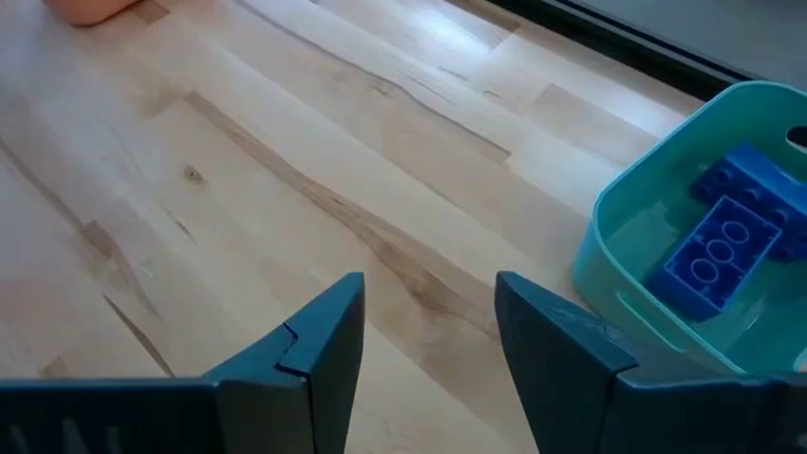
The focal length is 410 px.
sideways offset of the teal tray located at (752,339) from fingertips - 0.166 m to the right
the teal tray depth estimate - 0.205 m
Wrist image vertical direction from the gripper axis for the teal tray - down
